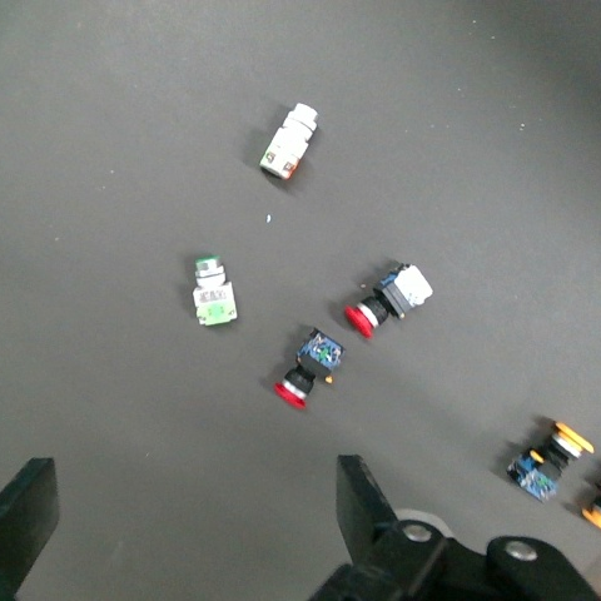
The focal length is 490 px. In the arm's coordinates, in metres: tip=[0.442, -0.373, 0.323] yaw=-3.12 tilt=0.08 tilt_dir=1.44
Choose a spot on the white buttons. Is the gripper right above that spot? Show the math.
White buttons: at (214, 292)
Where the gripper would land: (222, 318)
Error right in the picture ≈ -0.006 m
Error up in the picture ≈ 0.026 m
Picture right, in the arm's axes = (cos(yaw), sin(yaw)) = (cos(-3.12), sin(-3.12)) = (-1.000, -0.022)
Picture up, in the arm's axes = (-sin(yaw), cos(yaw)) = (0.022, -1.000)
Move = error right × picture right + error up × picture up = -0.006 × (-1.000, -0.022) + 0.026 × (0.022, -1.000) = (0.007, -0.026) m
Goal = tip + move = (0.442, -0.373) + (0.007, -0.026) = (0.449, -0.399) m
Distance to move = √(0.007² + (-0.026)²) = 0.027 m
Lined up (within 0.02 m)? 0.027 ≥ 0.02, so no
